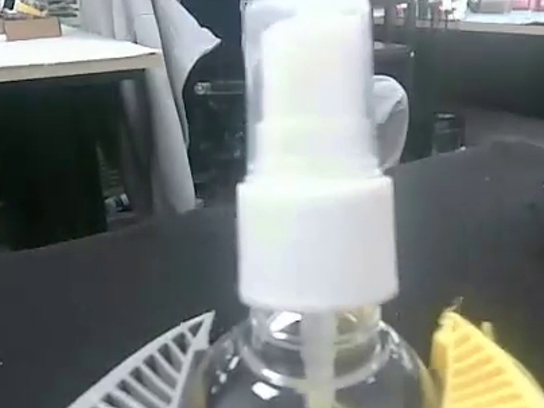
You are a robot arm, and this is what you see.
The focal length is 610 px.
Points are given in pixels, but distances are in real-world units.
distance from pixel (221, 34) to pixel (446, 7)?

3 feet

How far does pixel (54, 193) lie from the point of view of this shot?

5 feet

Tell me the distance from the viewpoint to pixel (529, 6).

7 feet

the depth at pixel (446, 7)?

7 feet

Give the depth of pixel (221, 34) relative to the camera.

5 feet

